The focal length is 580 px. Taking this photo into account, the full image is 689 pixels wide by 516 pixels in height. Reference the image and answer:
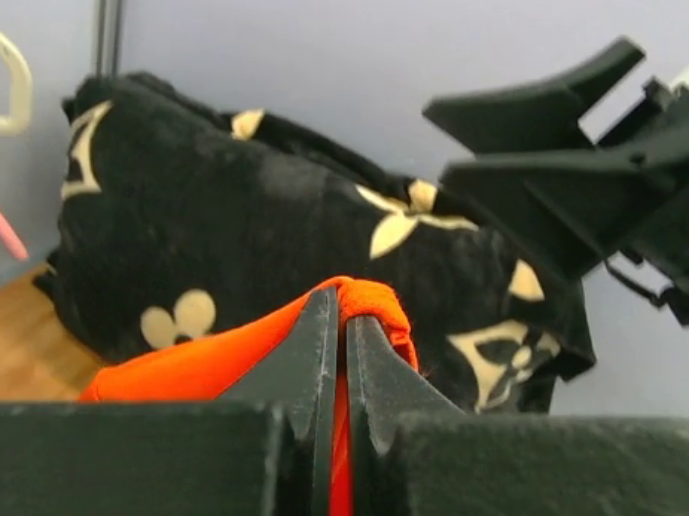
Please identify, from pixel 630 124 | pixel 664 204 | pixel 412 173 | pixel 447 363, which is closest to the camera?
pixel 664 204

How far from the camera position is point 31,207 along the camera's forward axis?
0.844m

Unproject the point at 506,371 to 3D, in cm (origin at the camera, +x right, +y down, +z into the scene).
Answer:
(16.2, 11.3, 58.3)

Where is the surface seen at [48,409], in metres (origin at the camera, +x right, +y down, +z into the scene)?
(-0.017, 0.009, 0.034)

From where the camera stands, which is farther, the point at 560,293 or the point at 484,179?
the point at 560,293

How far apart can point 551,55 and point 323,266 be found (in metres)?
0.346

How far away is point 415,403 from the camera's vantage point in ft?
0.269

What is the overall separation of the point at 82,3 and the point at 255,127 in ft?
1.017

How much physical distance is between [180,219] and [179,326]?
4.42 inches

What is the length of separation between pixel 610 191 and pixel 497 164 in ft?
0.167

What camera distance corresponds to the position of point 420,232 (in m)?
0.610

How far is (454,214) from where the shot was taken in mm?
636

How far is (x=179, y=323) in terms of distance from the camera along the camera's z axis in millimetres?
610

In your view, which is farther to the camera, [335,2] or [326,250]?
[335,2]

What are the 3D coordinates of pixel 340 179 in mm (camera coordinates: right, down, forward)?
(-5, -89, 655)

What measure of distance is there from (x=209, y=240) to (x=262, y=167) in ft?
0.343

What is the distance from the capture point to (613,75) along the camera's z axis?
0.312 metres

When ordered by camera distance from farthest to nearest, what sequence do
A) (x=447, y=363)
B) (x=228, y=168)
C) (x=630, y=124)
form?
(x=228, y=168) → (x=447, y=363) → (x=630, y=124)

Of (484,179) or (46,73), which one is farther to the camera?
(46,73)

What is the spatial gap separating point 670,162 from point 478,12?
1.537ft

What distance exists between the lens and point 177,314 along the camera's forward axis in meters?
0.608

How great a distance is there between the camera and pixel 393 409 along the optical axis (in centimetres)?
8.0

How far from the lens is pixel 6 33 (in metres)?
0.678
